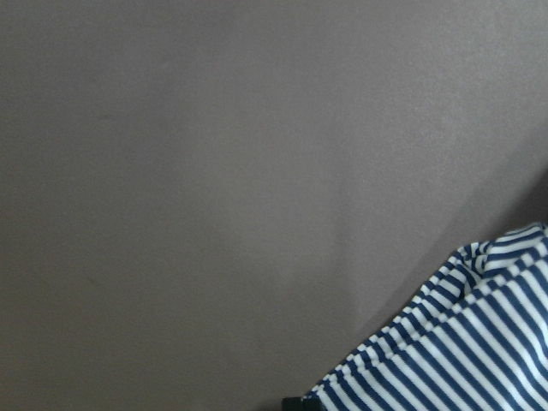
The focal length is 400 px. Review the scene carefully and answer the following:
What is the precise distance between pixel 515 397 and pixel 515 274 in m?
0.05

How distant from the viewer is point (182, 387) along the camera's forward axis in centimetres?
15.9

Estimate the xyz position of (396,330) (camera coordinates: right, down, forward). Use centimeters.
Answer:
(5.1, 5.1, 16.6)

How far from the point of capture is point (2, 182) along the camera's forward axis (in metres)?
0.16

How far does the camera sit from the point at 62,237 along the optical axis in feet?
0.53

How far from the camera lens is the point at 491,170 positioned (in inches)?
7.29

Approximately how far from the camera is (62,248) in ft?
0.52

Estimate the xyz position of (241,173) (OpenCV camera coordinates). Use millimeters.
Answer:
(-14, -15, 172)

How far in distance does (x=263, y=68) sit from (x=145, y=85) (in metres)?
0.05

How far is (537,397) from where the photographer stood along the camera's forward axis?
0.16 metres

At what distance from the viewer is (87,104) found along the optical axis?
16.8 centimetres

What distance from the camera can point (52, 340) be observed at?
0.15 metres

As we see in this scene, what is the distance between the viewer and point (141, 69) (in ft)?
0.57

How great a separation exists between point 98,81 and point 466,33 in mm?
173

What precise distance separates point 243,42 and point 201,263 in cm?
10.0

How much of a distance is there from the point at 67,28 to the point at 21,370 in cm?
14.1

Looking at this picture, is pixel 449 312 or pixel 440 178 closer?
pixel 449 312

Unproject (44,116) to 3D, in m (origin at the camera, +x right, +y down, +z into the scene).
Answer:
(-0.096, -0.038, 0.165)

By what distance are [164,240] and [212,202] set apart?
0.082ft
